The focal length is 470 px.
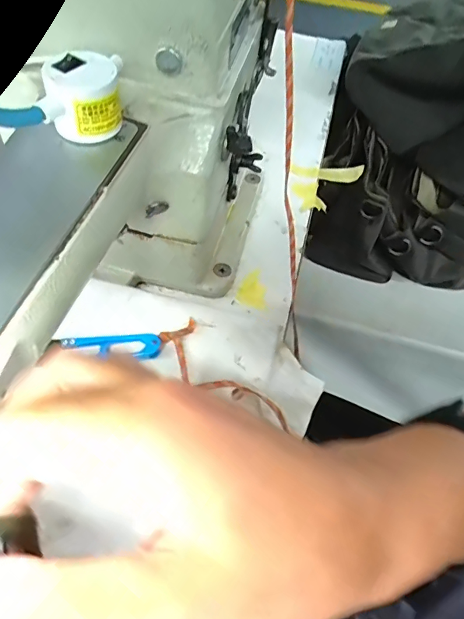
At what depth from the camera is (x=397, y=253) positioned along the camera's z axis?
0.599m

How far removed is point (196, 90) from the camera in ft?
0.891

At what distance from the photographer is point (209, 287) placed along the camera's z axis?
385 millimetres

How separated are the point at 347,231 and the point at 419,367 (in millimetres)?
233

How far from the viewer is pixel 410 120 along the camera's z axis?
53.2 cm

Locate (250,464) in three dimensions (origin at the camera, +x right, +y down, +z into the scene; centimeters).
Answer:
(0.5, 4.2, 12.7)

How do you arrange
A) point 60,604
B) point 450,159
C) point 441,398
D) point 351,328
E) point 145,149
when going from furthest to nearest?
point 441,398 → point 351,328 → point 450,159 → point 145,149 → point 60,604

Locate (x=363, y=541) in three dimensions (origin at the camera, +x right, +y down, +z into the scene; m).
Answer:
(0.038, 0.068, 0.136)

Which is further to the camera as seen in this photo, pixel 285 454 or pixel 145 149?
pixel 145 149

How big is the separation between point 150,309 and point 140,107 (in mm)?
141

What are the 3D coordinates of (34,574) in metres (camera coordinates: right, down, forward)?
(-0.050, 0.067, 0.118)

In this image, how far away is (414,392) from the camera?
716 mm

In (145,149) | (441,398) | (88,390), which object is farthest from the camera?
(441,398)

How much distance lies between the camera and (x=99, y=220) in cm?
23.3

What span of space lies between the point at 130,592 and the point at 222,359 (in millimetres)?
222

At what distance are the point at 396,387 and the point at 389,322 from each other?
13.6cm

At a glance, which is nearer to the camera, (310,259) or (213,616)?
(213,616)

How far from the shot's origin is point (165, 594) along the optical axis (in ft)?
0.376

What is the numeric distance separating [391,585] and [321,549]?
3.8 cm

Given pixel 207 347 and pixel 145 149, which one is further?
pixel 207 347

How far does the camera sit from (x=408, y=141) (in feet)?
1.838

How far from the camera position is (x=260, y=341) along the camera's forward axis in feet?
1.139

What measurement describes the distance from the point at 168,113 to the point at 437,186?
1.316 feet
